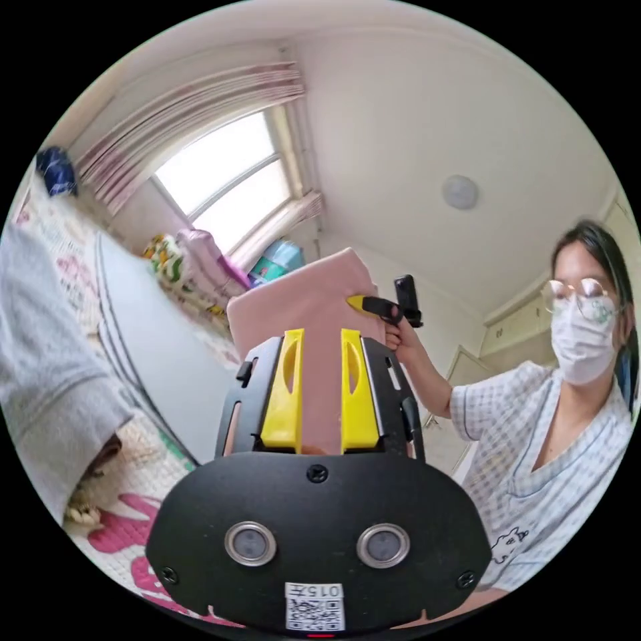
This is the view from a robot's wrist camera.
1. Tell me how far into the scene the spot at pixel (474,278) sits, measured from the camera.
2.51 metres.
2. Tell me how far into the scene the spot at pixel (414,179) sits, measured from the camera.
1.81 metres.
3. Tell me how far into the scene the spot at pixel (275,260) sits, measured from the camera.
2.57 metres.
4. Tell me how far into the scene the spot at pixel (376,228) sits, measured from the camera.
3.00 metres.
5. Tell me how far into the scene the spot at pixel (211,372) sits, measured from the camera.
0.62 metres.
